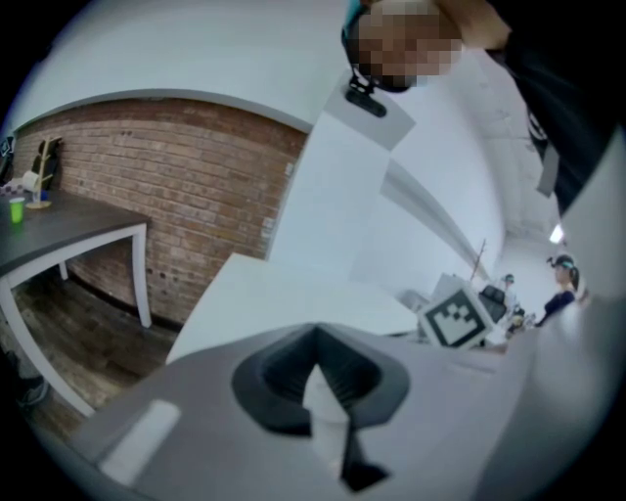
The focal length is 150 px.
Give the 3D distance separating the surface at 278,299 and the surface at 419,264. Answer in a sentence. Answer: The distance is about 135.8 cm.
The surface at 199,345 further away than the surface at 419,264? Answer: No.
Work out how far the surface at 440,179 is from the surface at 199,345. Tell me briefly. Answer: Around 146.6 cm.
From the camera, how far is the surface at 350,346? Answer in a sentence. Answer: The depth is 6.7 cm.
Distance of the surface at 419,291 from the lens? Tell me briefly. Answer: Somewhere near 132.5 cm.
How far off is the surface at 285,249 from whoever took this picture? Tell me briefly. Answer: Depth: 61.5 cm.
Depth check: which is nearer the camera, the surface at 278,299 or the surface at 440,179? Tell me briefly. Answer: The surface at 278,299, by the look of it.
